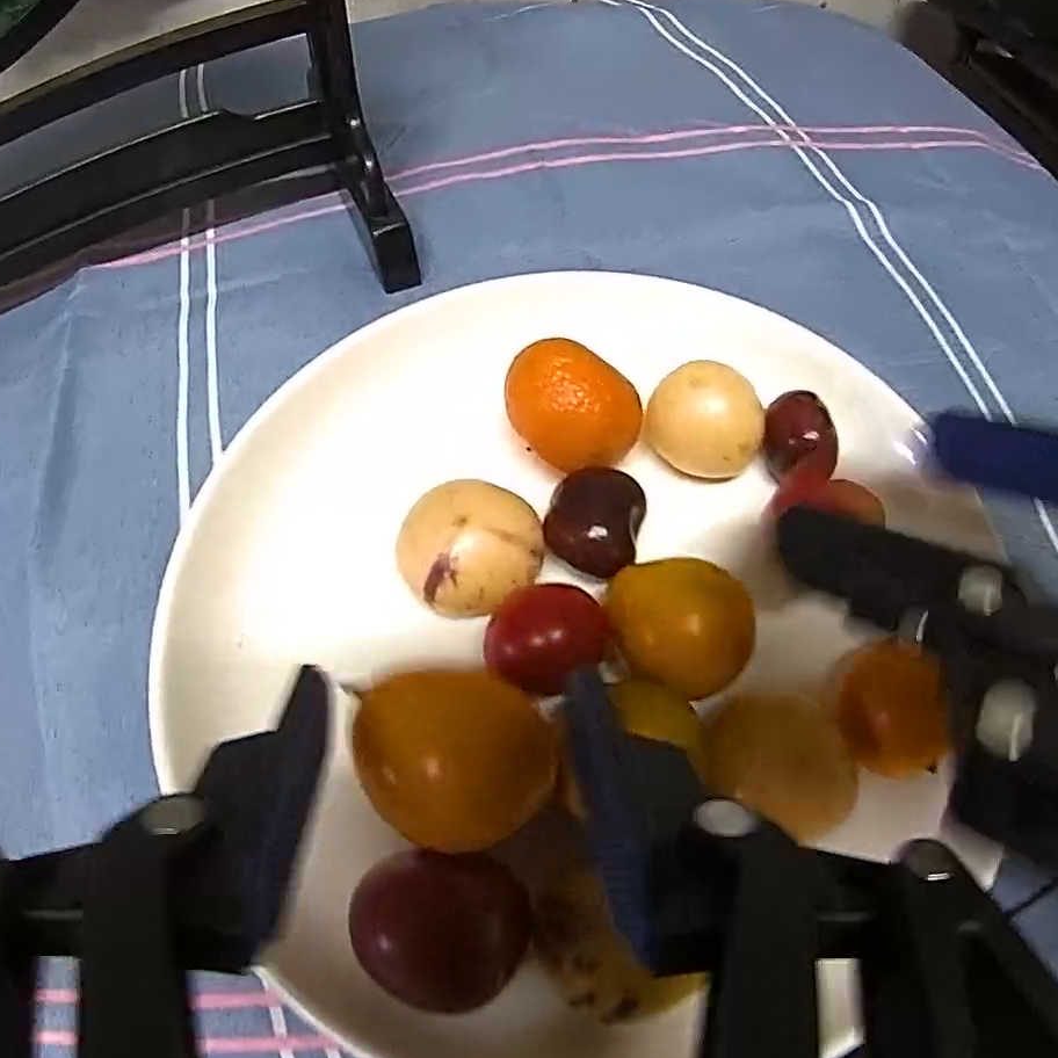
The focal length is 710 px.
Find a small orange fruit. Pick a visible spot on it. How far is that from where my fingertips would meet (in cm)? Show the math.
Where the fingertips would meet: at (443, 684), depth ≈ 13.1 cm
Small orange fruit: at (571, 404), depth ≈ 20.0 cm
Forward = object depth − fingertip depth = 20.0 − 13.1 = 6.9 cm
Right of the fingertips ≈ 3.6 cm
Down from the fingertips ≈ -6.2 cm
Total distance = √(forward² + right² + down²) = √(6.9² + 3.6² + (-6.2)²) = 10.0 cm
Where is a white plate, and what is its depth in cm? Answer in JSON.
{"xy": [281, 577], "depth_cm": 20.5}
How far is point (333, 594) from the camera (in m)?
0.207
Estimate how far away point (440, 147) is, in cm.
32.7
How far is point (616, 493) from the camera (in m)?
0.197
